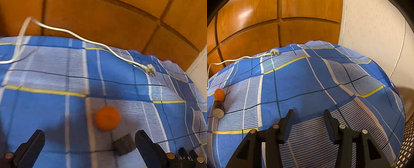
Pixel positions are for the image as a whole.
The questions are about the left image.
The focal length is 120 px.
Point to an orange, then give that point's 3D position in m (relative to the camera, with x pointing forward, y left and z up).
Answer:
(107, 118), at (0.180, -0.007, -0.054)

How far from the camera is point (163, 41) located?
442 mm

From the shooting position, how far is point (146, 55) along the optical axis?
0.485 metres

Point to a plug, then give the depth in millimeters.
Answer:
[150, 68], 359 millimeters

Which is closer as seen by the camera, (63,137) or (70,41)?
(63,137)

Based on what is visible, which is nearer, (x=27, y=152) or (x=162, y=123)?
(x=27, y=152)

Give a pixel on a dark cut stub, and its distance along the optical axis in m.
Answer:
(124, 144), 0.159 m

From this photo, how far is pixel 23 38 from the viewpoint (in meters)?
0.282

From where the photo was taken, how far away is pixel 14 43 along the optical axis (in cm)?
25.6

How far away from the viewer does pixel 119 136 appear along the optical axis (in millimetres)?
198

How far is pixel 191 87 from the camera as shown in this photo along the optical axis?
1.555 ft

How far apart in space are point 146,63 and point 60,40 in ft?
0.999

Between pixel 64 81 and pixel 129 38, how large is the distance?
0.993 ft

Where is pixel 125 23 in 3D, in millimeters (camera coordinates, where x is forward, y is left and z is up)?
(367, -81, 209)

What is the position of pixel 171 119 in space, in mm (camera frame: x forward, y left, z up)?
(278, -190, -90)

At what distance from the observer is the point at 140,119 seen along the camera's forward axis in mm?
242

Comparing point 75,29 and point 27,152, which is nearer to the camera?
point 27,152

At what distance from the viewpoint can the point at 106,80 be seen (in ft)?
0.917

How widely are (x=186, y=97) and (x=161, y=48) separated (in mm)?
235

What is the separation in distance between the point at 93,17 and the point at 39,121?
33.2cm
